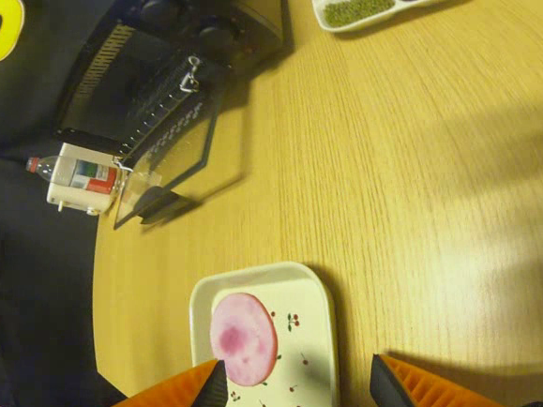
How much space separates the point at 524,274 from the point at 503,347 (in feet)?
0.13

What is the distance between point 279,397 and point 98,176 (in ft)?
1.68

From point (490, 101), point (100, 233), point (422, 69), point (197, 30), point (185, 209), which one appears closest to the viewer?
point (490, 101)

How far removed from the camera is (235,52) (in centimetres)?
26.4

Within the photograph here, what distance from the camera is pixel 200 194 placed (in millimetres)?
320

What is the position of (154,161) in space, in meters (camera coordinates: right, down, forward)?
(-0.142, -0.060, 0.341)

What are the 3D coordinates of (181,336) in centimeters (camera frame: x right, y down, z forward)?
(-9.8, 15.6, 27.8)

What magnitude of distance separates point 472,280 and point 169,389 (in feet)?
0.48

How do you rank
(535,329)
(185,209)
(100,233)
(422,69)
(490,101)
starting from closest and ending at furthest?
(535,329) → (490,101) → (422,69) → (185,209) → (100,233)

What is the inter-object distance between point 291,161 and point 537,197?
0.17 m

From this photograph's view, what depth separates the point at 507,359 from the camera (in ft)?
0.27

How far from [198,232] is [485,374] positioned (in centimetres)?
28.0

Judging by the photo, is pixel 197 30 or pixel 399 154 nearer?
pixel 399 154

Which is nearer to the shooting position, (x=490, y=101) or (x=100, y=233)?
(x=490, y=101)

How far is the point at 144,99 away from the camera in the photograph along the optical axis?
0.35 metres

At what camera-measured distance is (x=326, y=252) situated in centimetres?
17.9

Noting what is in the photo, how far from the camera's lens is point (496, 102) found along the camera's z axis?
0.399ft

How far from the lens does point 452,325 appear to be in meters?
0.11

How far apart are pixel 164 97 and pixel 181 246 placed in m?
0.19

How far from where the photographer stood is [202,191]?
1.041ft

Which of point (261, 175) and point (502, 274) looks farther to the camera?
point (261, 175)

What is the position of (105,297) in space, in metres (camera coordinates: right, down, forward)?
(-0.376, 0.223, 0.564)

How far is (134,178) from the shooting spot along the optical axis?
38.5 centimetres
